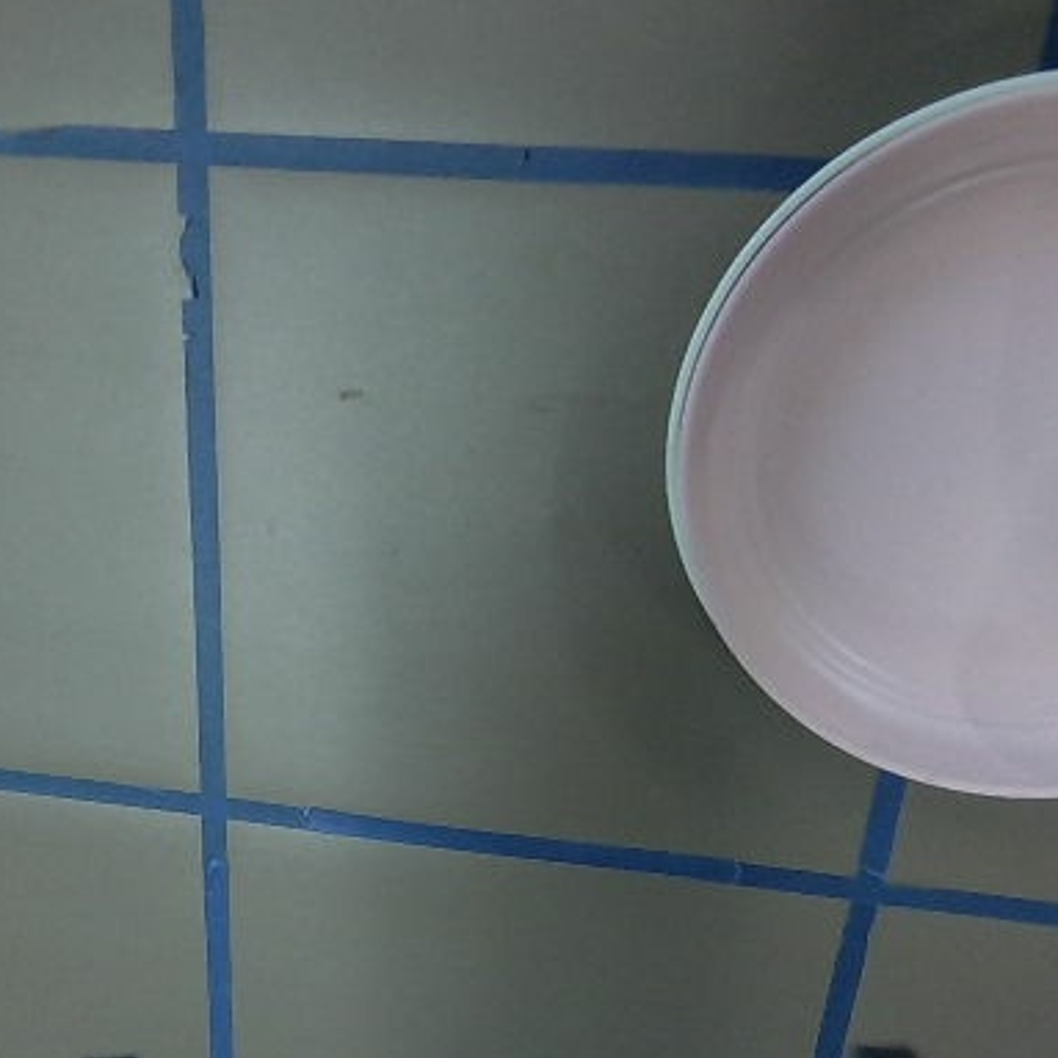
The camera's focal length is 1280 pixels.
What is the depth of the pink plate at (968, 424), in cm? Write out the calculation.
Physical span ≈ 19.8 cm
Edges: (966, 95), (966, 788)
Span in the image = 788 − 95 = 693 px
Distance = focal length × physical span / span in the image = 1280 × 19.8 / 693 = 36.6 cm
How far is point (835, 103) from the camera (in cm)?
35.6
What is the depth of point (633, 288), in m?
0.386
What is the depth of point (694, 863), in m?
0.467
